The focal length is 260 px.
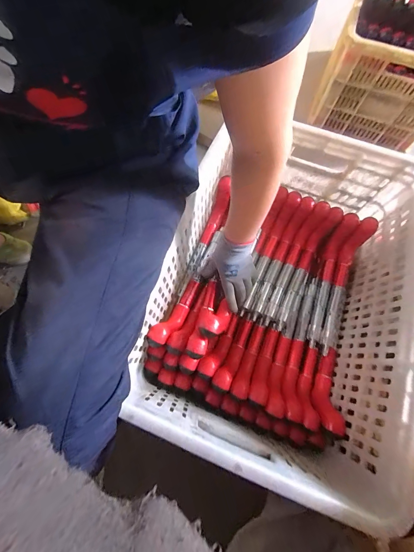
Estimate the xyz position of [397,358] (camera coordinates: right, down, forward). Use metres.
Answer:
(0.304, 0.130, 0.438)

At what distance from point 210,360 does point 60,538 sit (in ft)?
1.379

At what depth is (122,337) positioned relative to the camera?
28.3 cm

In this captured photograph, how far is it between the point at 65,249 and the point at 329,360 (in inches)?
22.66

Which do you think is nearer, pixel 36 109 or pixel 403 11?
pixel 36 109

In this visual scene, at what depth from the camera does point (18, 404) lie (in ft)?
0.745

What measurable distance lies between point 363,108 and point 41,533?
3.582 feet

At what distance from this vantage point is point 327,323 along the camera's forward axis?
612 mm

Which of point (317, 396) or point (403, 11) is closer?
point (317, 396)

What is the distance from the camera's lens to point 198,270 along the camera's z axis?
63.8cm

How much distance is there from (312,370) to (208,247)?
1.210 ft

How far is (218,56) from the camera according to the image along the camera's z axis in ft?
0.564

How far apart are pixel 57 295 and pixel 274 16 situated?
0.282 metres

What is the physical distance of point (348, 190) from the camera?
61.9cm

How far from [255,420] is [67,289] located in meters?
0.455

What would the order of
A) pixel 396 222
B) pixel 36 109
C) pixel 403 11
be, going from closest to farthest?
pixel 36 109, pixel 396 222, pixel 403 11

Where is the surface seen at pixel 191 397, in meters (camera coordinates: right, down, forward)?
(-0.034, 0.244, 0.549)

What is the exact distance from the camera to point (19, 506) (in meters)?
0.121

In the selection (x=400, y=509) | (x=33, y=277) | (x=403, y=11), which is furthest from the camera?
(x=403, y=11)

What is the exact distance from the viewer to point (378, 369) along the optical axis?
47.7cm

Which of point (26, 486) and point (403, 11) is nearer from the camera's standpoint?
point (26, 486)

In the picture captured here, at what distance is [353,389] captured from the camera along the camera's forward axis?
52.0cm

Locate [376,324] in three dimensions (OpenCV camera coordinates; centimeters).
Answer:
(32.8, 9.2, 52.5)
